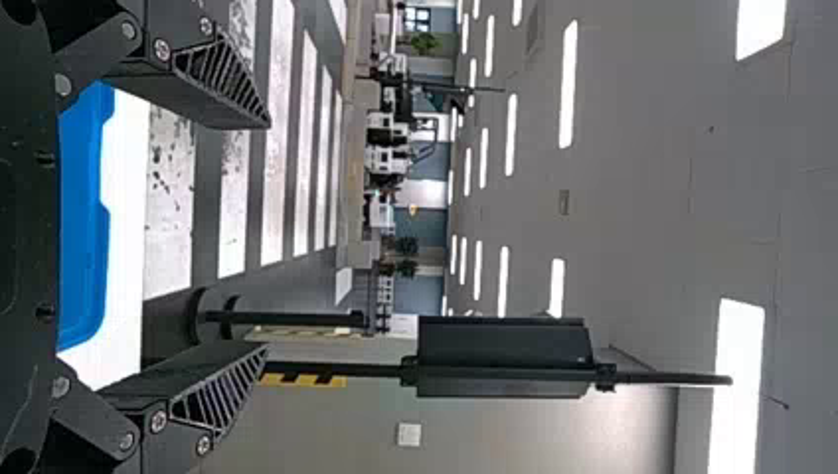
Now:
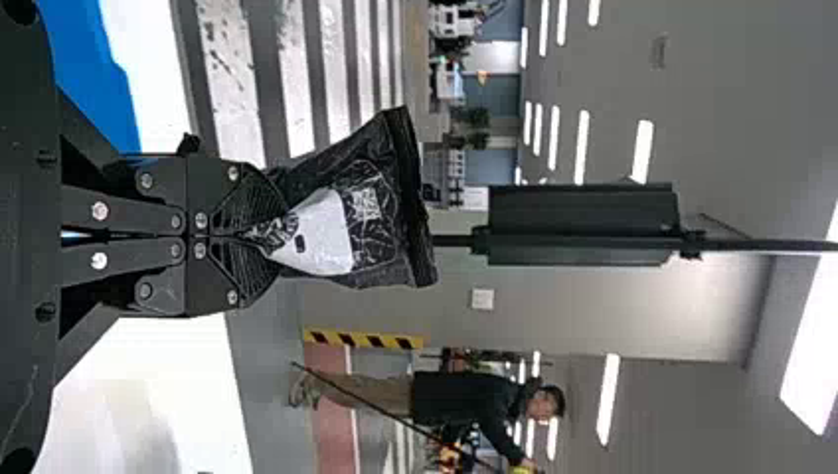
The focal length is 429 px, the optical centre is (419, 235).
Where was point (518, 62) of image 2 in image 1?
[445, 199]
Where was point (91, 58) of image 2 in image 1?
[80, 201]
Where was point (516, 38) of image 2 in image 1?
[444, 178]
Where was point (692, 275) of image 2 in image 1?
[606, 408]
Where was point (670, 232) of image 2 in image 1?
[585, 364]
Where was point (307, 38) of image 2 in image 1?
[250, 167]
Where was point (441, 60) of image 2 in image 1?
[375, 192]
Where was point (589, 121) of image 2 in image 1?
[509, 256]
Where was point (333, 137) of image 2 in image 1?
[264, 258]
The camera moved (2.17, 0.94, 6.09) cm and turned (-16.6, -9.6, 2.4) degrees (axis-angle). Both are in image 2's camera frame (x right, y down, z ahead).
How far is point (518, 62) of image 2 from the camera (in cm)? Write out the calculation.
Same point in image 1: (445, 199)
Lens distortion: small
With the camera's turn undone = (445, 199) rotated by (16.6, 9.6, -2.4) degrees = (519, 61)
Disparity in x = 519 - 518 = 1 px, too small to triangulate
Depth: about 1244.4 cm
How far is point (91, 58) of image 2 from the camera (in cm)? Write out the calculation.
Same point in image 1: (80, 201)
Lens distortion: small
With the camera's turn undone = (80, 201) rotated by (16.6, 9.6, -2.4) degrees = (165, 93)
Disparity in x = 165 - 91 = 74 px
Pixels from centre = 165 - 419 = -254 px
Depth = (focal length * move right - pixels from centre * move ahead) / disparity = (429 * 2.17 - (-254) * 6.09) / 74 = (930.93 - (-1546.86)) / 74 = 2477.79 / 74 = 33.5 cm
